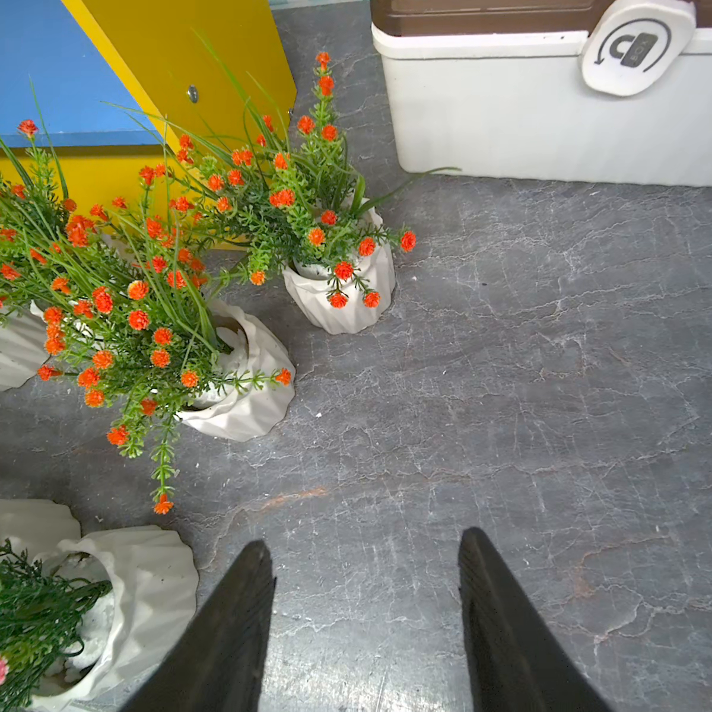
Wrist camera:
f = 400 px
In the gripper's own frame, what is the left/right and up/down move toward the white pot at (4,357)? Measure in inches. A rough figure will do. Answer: You'd move 13 in left and 3 in down.
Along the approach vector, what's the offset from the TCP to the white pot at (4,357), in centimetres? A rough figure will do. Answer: Looks like 26 cm.
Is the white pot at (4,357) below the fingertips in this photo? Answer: No.
